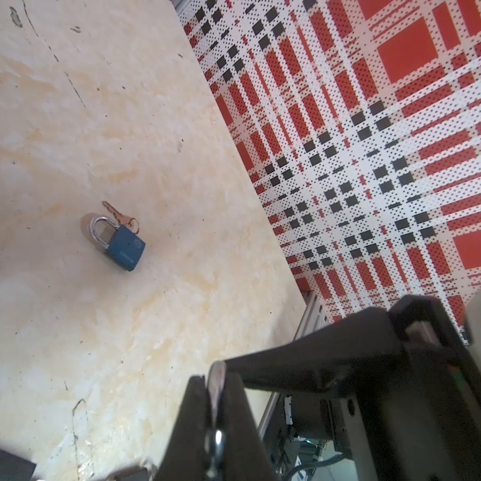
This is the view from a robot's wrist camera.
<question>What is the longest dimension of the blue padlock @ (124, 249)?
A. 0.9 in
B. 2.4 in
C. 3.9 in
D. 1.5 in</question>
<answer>B</answer>
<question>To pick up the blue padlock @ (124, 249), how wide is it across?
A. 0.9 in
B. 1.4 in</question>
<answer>B</answer>
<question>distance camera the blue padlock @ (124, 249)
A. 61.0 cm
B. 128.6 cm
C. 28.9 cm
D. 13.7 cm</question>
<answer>C</answer>
